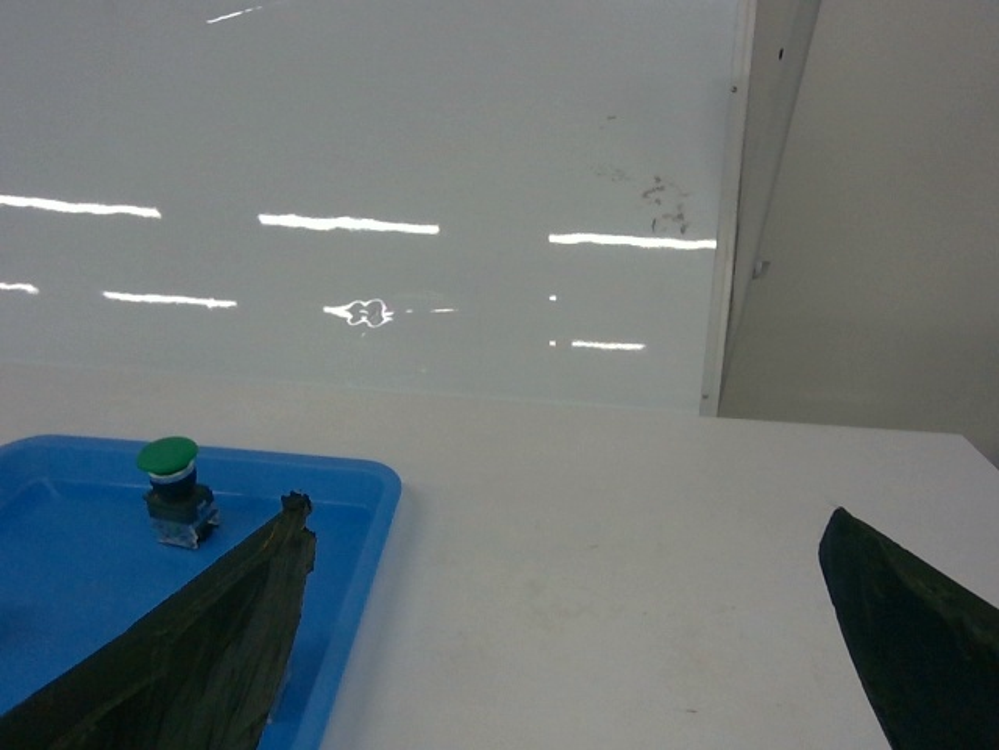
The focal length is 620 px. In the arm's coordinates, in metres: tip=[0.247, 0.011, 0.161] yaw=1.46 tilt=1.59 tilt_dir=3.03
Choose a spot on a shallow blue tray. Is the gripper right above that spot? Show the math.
Shallow blue tray: at (67, 605)
Spot straight below the gripper: below the picture
Error right in the picture ~ -0.287 m
Error up in the picture ~ 0.200 m
Picture right, in the arm's axes = (cos(yaw), sin(yaw)) = (cos(1.46), sin(1.46)) = (0.111, 0.994)
Picture up, in the arm's axes = (-sin(yaw), cos(yaw)) = (-0.994, 0.111)
Move = error right * picture right + error up * picture up = -0.287 * (0.111, 0.994) + 0.200 * (-0.994, 0.111) = (-0.231, -0.263) m
New position = tip + move = (0.247, 0.011) + (-0.231, -0.263) = (0.016, -0.252) m
Length of the move = sqrt((-0.231)**2 + (-0.263)**2) = 0.350 m
Lined up (within 0.02 m)? 0.350 >= 0.02, so no
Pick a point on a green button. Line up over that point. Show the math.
Green button: at (164, 457)
Spot straight below the gripper: below the picture
Error right in the picture ~ -0.236 m
Error up in the picture ~ 0.258 m
Picture right, in the arm's axes = (cos(yaw), sin(yaw)) = (cos(1.46), sin(1.46)) = (0.111, 0.994)
Picture up, in the arm's axes = (-sin(yaw), cos(yaw)) = (-0.994, 0.111)
Move = error right * picture right + error up * picture up = -0.236 * (0.111, 0.994) + 0.258 * (-0.994, 0.111) = (-0.283, -0.206) m
New position = tip + move = (0.247, 0.011) + (-0.283, -0.206) = (-0.036, -0.195) m
Length of the move = sqrt((-0.283)**2 + (-0.206)**2) = 0.350 m
Lined up before the move (within 0.02 m)? 0.350 >= 0.02, so no
